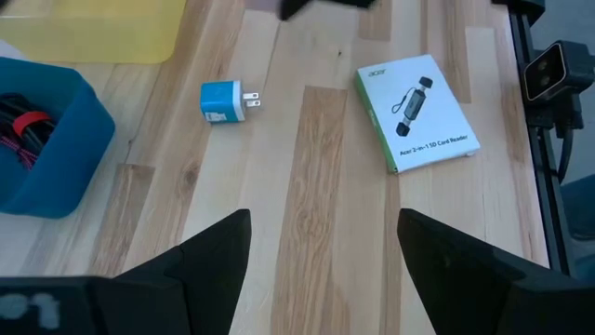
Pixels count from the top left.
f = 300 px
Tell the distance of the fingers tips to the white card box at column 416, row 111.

Distance is 23.1 cm.

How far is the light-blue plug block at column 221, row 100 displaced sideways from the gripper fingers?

Roughly 8.4 cm to the left for the light-blue plug block at column 221, row 100.

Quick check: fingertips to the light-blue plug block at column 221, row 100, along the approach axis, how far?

19.3 cm in the pointing direction.

